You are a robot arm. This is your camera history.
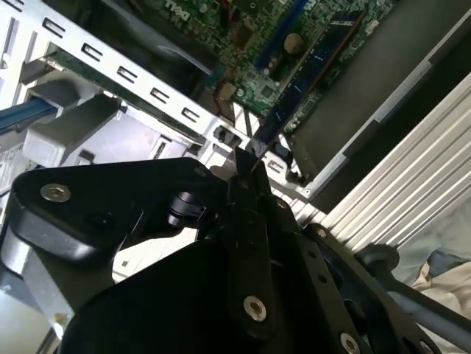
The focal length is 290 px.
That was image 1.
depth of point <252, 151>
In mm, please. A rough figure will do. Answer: Close to 153 mm.
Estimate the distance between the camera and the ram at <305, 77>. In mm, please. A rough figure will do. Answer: I'd say 137 mm.
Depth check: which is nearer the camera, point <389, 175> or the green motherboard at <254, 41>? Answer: The green motherboard at <254, 41> is closer.
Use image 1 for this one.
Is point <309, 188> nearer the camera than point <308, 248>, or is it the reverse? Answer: Closer: point <308, 248>
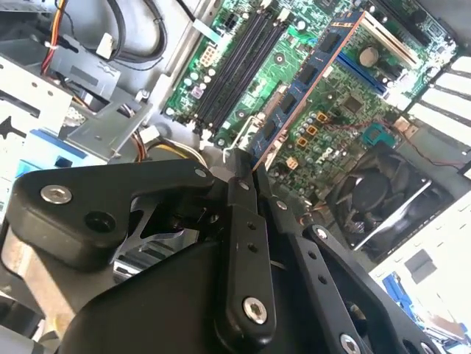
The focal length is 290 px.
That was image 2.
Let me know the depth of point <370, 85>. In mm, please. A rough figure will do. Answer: 328 mm, roughly.
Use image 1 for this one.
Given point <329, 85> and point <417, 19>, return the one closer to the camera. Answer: The closer one is point <417, 19>.
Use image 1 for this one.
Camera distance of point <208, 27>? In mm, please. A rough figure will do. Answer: 301 mm or so.
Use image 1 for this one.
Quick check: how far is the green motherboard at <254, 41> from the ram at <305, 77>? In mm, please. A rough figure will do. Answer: Close to 198 mm.
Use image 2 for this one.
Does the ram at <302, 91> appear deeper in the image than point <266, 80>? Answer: no
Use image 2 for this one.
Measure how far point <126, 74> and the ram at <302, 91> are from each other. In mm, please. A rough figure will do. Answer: Just about 262 mm.
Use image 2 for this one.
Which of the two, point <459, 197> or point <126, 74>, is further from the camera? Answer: Point <126, 74> lies farther out.
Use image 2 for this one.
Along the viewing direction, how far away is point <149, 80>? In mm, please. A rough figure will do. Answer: 338 mm.
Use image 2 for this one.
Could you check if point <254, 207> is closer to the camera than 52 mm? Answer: no
